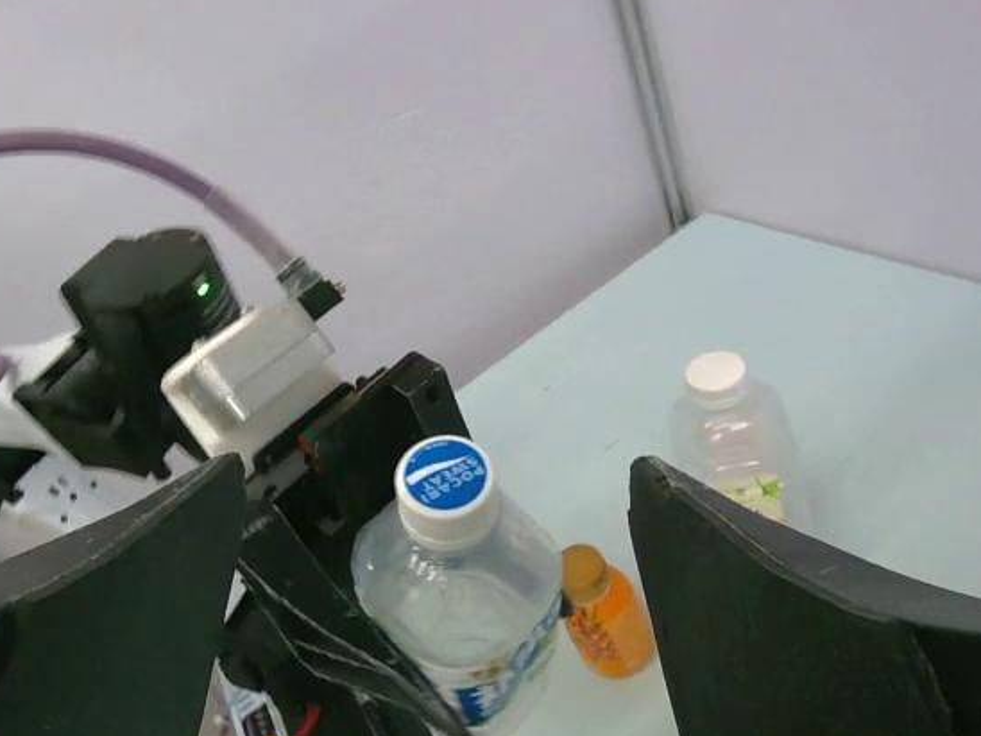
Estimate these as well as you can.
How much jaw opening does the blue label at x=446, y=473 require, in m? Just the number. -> 0.024
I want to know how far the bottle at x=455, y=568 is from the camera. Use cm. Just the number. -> 21.5
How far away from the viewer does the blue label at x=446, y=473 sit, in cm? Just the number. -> 20.2
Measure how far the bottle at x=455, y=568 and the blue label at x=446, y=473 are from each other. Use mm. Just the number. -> 33
